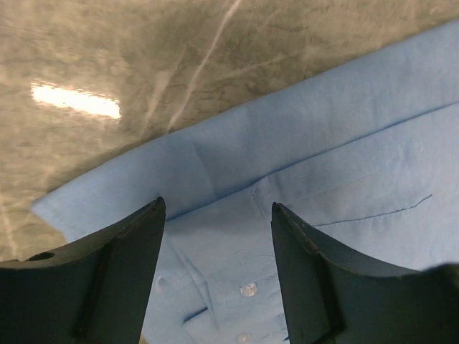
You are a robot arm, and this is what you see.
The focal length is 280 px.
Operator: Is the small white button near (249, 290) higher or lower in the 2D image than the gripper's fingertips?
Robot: Lower.
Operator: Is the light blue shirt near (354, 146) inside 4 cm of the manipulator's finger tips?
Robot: No.
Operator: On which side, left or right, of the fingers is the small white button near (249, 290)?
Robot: right
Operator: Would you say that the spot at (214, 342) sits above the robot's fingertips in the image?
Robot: No.
